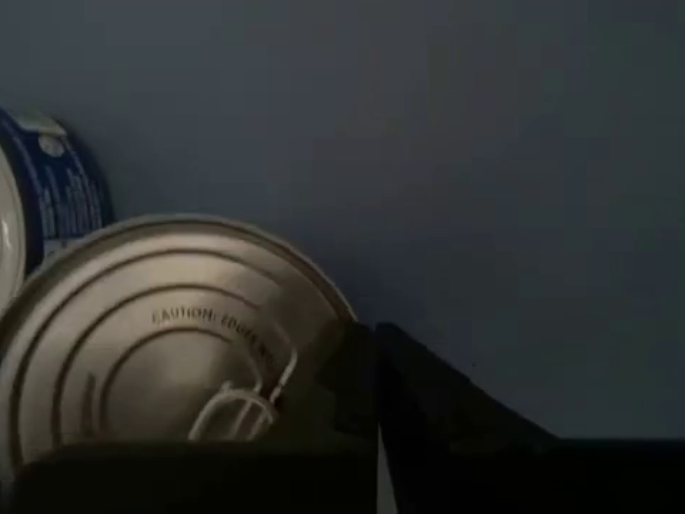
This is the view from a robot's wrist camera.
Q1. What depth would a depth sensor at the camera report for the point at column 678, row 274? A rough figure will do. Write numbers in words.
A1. Eleven centimetres.

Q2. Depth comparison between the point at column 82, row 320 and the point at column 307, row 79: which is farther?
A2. The point at column 307, row 79.

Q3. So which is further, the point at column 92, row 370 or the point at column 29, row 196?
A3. The point at column 29, row 196.

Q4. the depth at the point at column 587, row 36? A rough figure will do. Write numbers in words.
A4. Eleven centimetres.

